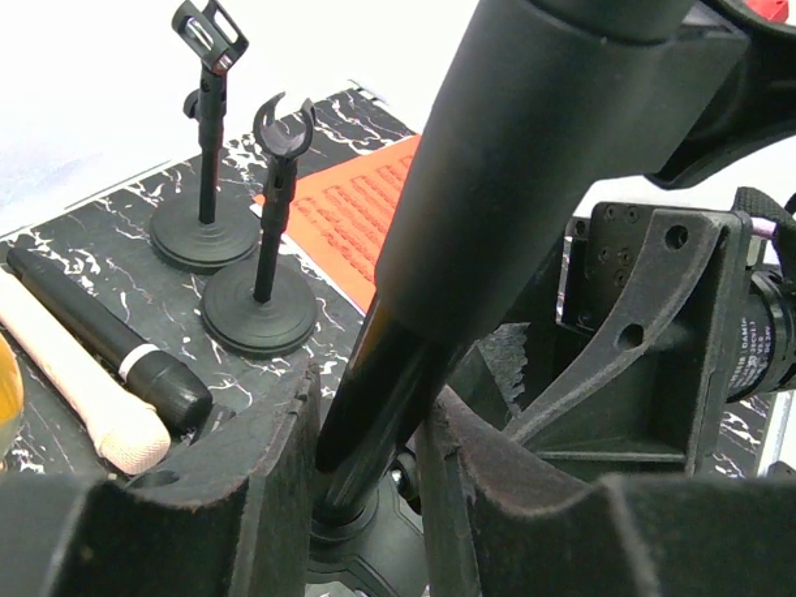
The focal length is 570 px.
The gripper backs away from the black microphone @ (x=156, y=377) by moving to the right.
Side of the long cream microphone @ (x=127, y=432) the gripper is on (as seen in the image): right
